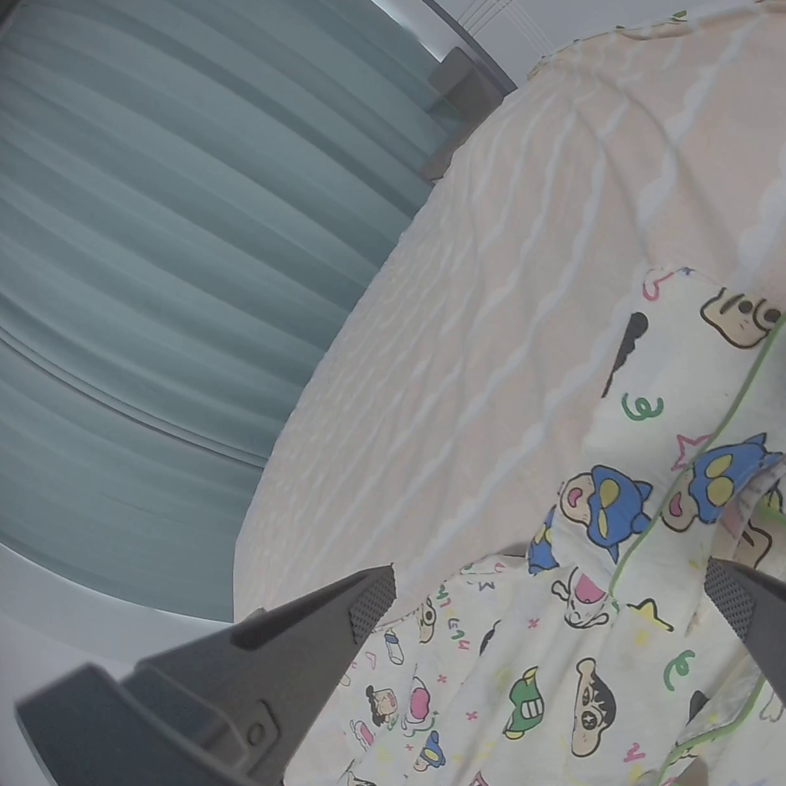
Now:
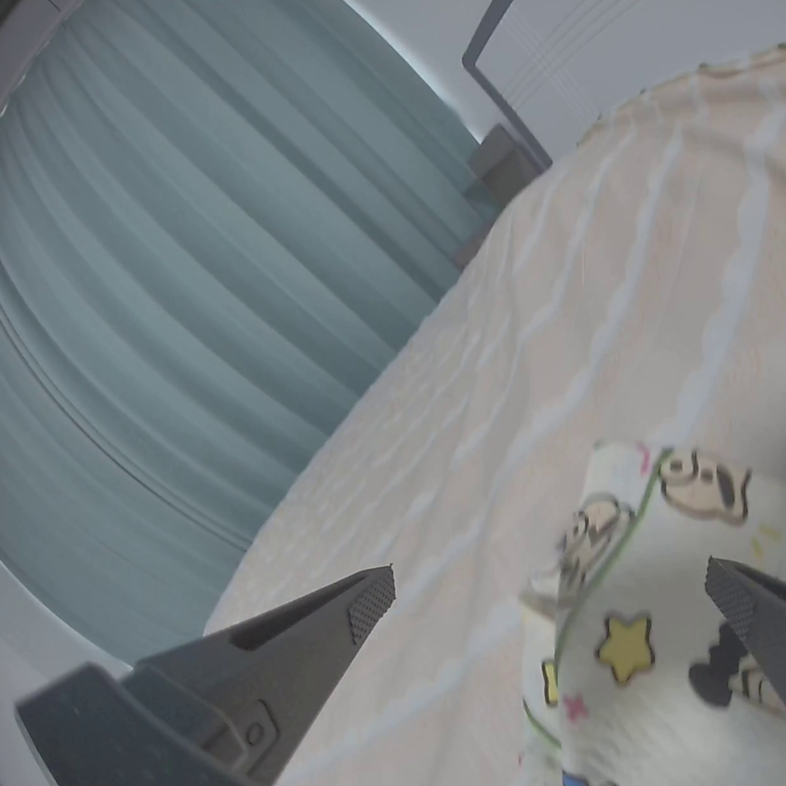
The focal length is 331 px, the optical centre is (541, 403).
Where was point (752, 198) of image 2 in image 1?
[595, 166]
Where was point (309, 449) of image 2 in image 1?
[309, 368]
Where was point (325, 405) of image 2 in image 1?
[318, 322]
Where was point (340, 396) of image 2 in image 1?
[331, 312]
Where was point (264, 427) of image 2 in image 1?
[263, 353]
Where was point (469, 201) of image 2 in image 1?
[433, 117]
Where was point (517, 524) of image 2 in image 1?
[479, 357]
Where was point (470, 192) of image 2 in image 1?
[433, 109]
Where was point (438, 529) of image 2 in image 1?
[434, 376]
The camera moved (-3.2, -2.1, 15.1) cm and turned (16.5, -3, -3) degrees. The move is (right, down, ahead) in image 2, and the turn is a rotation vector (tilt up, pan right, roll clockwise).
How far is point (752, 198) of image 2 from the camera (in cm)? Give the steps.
Same point in image 1: (595, 166)
Lens distortion: too large to triangulate
Estimated depth ≈ 12.1 cm
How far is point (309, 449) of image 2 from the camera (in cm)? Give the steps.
Same point in image 1: (309, 368)
Lens distortion: too large to triangulate
Estimated depth ≈ 105.1 cm
